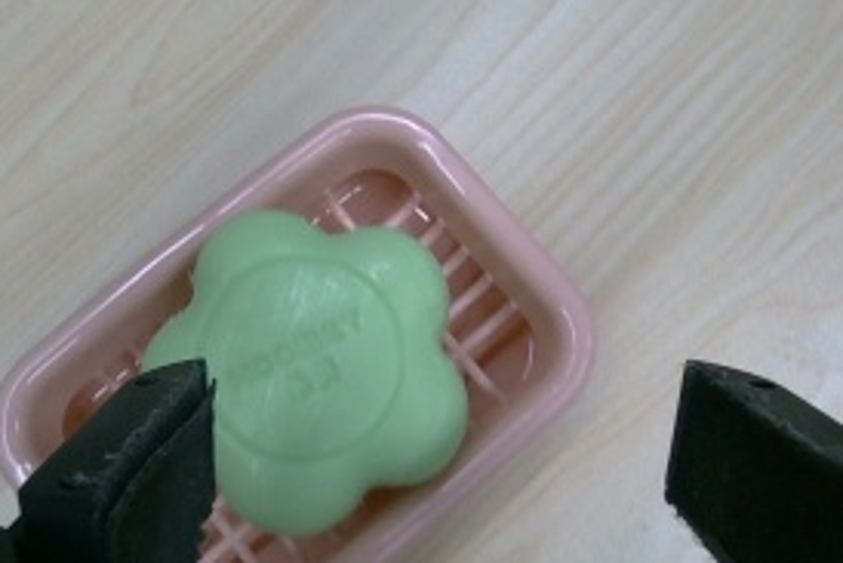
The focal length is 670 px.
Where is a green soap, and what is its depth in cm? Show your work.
Location: (315, 318)
Edges: (231, 220), (395, 484)
Size in the image = √((395 − 231)² + (484 − 220)²) = 311 px
Actual size ≈ 6.1 cm
Distance = focal length × actual size / size in the image = 670 × 6.1 / 311 = 13.1 cm
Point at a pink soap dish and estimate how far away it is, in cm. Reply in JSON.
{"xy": [373, 170], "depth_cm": 16.6}
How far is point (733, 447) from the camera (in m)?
0.084
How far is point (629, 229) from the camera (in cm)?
18.1
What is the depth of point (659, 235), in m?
0.181
